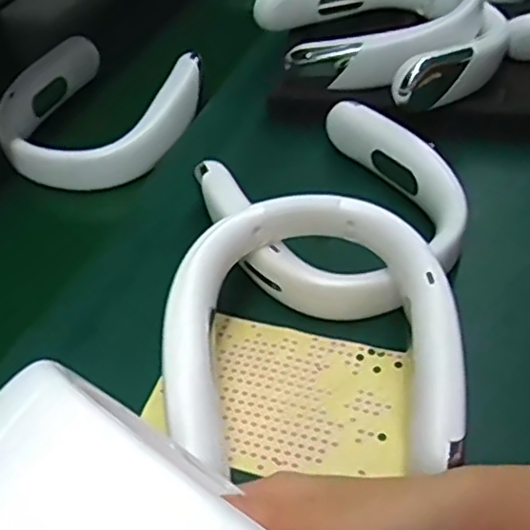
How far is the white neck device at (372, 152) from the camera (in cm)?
53.2
